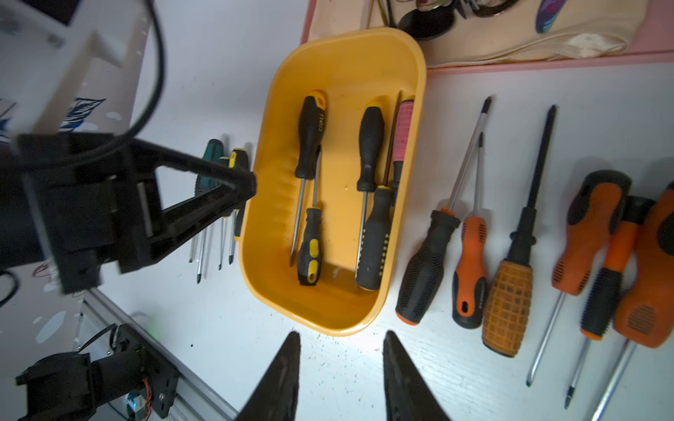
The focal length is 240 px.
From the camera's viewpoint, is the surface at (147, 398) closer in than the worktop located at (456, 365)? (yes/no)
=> No.
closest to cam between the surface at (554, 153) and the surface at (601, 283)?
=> The surface at (601, 283).
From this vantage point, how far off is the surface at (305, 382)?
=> 0.271 m.
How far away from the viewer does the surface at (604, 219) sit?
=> 0.156 m.
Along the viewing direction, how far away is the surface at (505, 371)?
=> 0.190 m.
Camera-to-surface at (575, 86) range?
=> 0.187 m.
